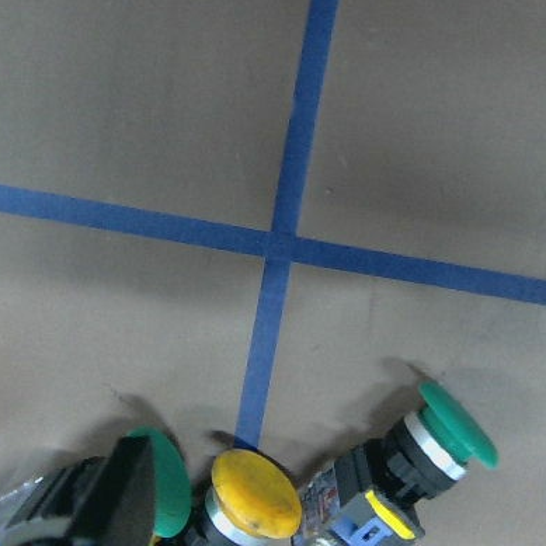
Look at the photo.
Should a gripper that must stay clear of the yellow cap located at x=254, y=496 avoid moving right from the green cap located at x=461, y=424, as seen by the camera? no
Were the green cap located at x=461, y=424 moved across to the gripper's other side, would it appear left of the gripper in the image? yes
